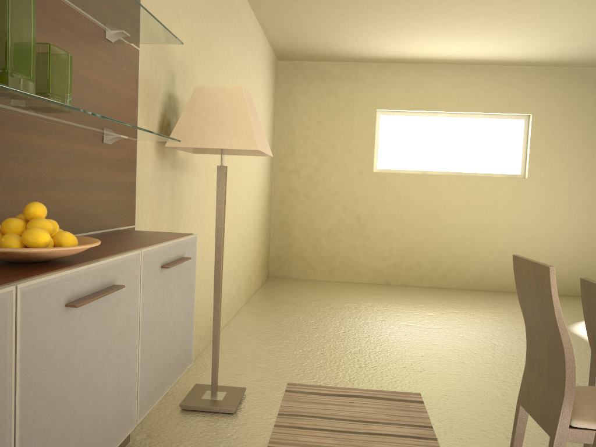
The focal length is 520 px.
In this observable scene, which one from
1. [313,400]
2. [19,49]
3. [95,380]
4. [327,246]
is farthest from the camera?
[327,246]

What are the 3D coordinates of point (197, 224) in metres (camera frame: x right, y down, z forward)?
(-0.70, 0.01, 3.56)

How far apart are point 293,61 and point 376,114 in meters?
1.35

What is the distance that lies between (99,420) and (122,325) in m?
0.26

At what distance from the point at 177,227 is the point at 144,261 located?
1.54 metres

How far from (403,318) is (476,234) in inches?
91.1

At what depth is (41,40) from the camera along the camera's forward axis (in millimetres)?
1611

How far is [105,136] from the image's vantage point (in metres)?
2.05

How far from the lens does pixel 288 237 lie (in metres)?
7.18

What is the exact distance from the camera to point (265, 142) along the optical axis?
9.72 ft

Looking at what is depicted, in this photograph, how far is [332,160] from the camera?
7.06m

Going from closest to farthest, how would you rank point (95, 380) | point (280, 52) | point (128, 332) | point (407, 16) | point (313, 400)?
point (95, 380), point (128, 332), point (313, 400), point (407, 16), point (280, 52)

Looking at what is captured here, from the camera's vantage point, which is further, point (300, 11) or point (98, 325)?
point (300, 11)

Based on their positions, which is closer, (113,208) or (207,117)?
(113,208)

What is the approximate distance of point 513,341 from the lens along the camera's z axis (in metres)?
4.53

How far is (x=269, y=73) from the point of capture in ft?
21.0

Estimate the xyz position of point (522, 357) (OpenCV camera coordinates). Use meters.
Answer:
(1.78, 1.06, 4.09)

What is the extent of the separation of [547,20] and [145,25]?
4.45 metres

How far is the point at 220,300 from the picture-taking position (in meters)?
2.96

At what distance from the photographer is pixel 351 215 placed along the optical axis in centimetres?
708

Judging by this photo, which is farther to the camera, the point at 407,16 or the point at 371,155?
the point at 371,155

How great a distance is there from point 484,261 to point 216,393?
4989 mm

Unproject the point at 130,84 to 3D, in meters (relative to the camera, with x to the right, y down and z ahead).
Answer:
(-0.74, -0.62, 2.28)
